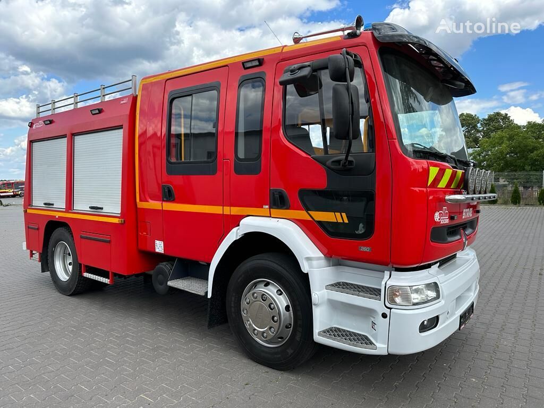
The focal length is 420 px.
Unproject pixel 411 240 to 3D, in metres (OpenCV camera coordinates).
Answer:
(1.01, 0.27, 3.01)

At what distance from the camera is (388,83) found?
3.18 meters

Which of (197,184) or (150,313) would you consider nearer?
(197,184)

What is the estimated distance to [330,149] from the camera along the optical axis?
337 cm

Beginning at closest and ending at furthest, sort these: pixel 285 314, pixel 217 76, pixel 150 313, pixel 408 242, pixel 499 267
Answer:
pixel 408 242 < pixel 285 314 < pixel 217 76 < pixel 150 313 < pixel 499 267

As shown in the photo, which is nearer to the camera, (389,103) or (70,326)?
(389,103)

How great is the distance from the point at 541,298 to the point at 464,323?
317 cm

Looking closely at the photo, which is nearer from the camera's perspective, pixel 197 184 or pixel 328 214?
pixel 328 214

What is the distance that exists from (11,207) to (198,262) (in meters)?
33.6

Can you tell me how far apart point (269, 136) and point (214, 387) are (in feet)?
7.20

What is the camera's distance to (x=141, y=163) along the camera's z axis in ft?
16.2

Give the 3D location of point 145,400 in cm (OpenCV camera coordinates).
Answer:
(-99, 154, 326)

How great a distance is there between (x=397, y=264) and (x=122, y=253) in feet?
10.9

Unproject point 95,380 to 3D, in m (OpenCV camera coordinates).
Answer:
(-1.52, 1.52, 3.60)

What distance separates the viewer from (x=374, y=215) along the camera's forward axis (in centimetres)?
316

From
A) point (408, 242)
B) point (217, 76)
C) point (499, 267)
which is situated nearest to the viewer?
point (408, 242)

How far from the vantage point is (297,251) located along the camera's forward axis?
3.43 meters

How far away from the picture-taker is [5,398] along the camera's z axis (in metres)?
3.32

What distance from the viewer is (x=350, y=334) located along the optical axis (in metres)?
3.29

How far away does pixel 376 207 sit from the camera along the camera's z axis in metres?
3.14

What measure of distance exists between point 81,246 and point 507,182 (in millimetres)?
27391

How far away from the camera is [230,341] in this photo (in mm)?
4441

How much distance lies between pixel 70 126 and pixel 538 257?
958 centimetres
